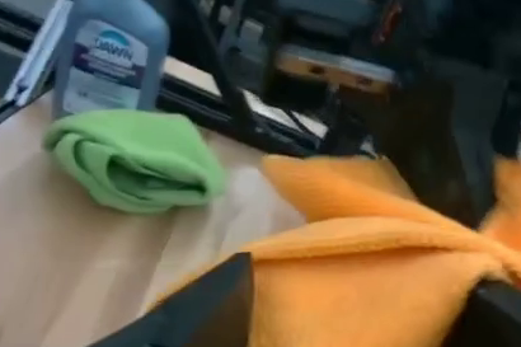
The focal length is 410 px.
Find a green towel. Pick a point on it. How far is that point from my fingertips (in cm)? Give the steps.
Where the fingertips would meet: pixel (341, 267), depth: about 10.9 cm
Green towel: pixel (134, 153), depth: about 33.7 cm
Forward = object depth - fingertip depth = 33.7 - 10.9 = 22.8 cm
Right of the fingertips: about -14.7 cm
Down from the fingertips: about -5.5 cm
Total distance = sqrt(forward^2 + right^2 + down^2) = sqrt(22.8^2 + (-14.7)^2 + (-5.5)^2) = 27.7 cm
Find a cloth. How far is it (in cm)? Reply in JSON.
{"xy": [367, 277], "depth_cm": 9.8}
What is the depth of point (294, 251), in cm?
10.4
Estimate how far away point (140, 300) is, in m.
0.302
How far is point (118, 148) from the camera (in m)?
0.330
